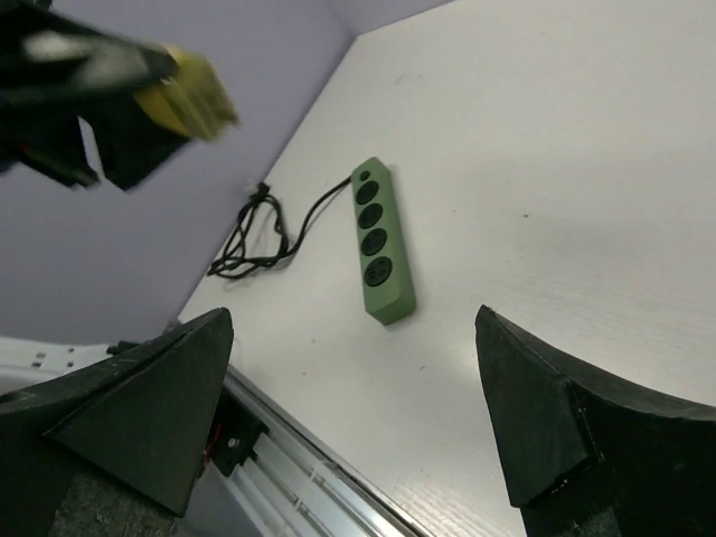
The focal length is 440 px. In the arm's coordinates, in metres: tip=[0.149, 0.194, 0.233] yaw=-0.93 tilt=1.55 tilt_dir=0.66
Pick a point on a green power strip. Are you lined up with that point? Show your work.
Green power strip: at (388, 293)
Going straight down, the gripper lands at: (578, 462)
Error right in the picture: about -0.129 m
Error up in the picture: about 0.175 m
Picture right, in the arm's axes = (cos(yaw), sin(yaw)) = (cos(-0.93), sin(-0.93)) = (0.598, -0.802)
Picture up, in the arm's axes = (-sin(yaw), cos(yaw)) = (0.802, 0.598)
Move = error right * picture right + error up * picture up = -0.129 * (0.598, -0.802) + 0.175 * (0.802, 0.598) = (0.063, 0.208) m
Target = tip + move = (0.149, 0.194) + (0.063, 0.208) = (0.212, 0.402) m
Length of the move = sqrt(0.063^2 + 0.208^2) = 0.217 m
Lined up (within 0.02 m)? 0.217 >= 0.02, so no
